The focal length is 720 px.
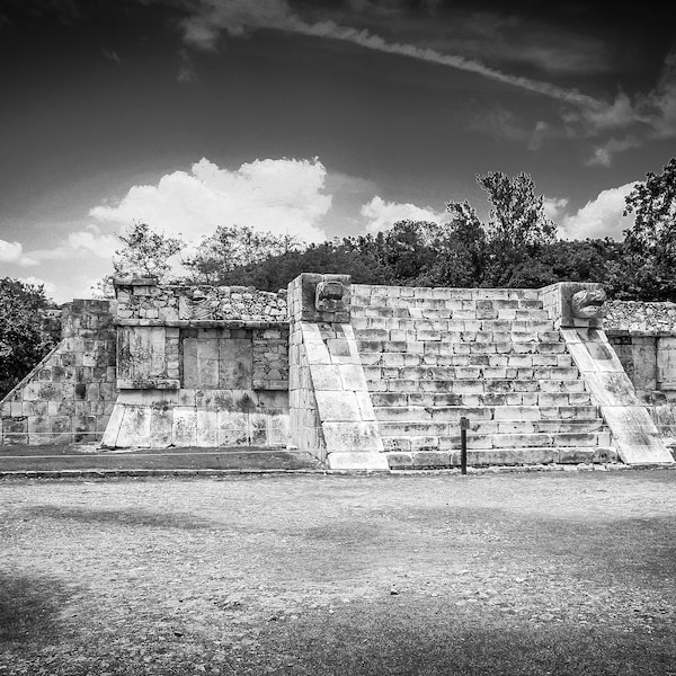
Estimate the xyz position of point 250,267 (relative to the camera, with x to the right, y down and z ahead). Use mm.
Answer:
(-4413, -3559, 36438)

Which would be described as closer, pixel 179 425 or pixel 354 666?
pixel 354 666

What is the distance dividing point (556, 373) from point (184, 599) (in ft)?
29.9

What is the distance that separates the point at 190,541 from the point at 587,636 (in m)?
3.01

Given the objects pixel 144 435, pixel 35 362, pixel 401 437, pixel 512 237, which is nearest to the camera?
pixel 401 437

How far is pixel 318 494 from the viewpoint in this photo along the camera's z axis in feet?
25.1

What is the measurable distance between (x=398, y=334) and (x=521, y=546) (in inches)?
292

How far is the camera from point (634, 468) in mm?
9945

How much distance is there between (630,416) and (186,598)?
8.68 meters

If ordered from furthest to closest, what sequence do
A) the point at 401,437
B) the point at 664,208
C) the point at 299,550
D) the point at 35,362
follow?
the point at 664,208 > the point at 35,362 > the point at 401,437 > the point at 299,550

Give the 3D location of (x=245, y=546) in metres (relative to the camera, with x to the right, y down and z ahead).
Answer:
(-0.67, 1.52, 5.23)

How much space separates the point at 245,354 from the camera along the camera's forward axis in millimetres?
12812

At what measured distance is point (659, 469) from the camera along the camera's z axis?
9.91 metres

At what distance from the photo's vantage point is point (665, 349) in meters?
14.4

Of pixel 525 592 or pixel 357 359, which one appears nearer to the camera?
pixel 525 592

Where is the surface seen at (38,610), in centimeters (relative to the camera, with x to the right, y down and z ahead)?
(-157, 143, 378)

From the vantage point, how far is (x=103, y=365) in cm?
1357

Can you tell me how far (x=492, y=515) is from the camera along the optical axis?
6402 mm

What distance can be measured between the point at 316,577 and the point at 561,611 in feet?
4.85

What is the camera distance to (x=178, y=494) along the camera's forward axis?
7.56 m

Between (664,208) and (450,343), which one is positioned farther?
(664,208)

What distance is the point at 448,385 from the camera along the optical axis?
11188 mm

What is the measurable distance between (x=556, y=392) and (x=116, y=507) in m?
7.21
